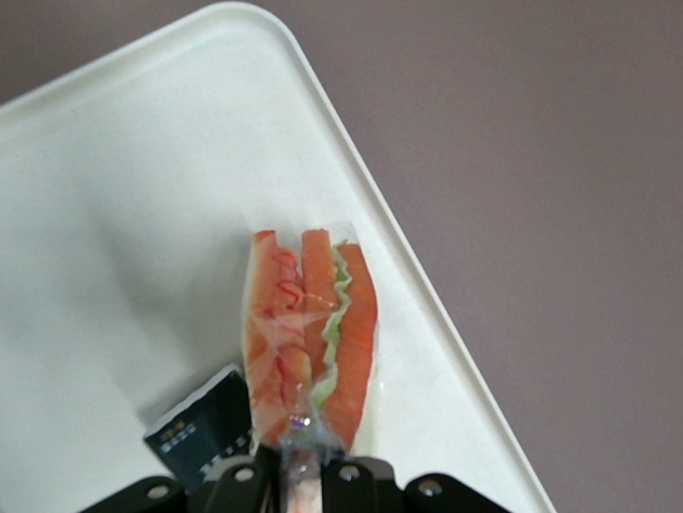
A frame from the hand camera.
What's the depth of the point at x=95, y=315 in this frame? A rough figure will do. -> From the viewpoint of this photo, the point at x=95, y=315 is 25 centimetres away.
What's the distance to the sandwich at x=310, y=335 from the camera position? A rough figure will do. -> From where the picture was taken, the sandwich at x=310, y=335 is about 15 centimetres away.
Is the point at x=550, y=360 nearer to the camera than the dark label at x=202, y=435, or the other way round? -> The nearer to the camera, of the dark label at x=202, y=435 and the point at x=550, y=360, is the dark label at x=202, y=435.
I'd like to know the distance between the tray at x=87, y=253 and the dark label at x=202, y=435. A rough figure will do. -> The distance of the tray at x=87, y=253 from the dark label at x=202, y=435 is about 11 centimetres.
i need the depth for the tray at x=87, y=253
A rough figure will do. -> Looking through the camera, the tray at x=87, y=253 is about 25 centimetres away.
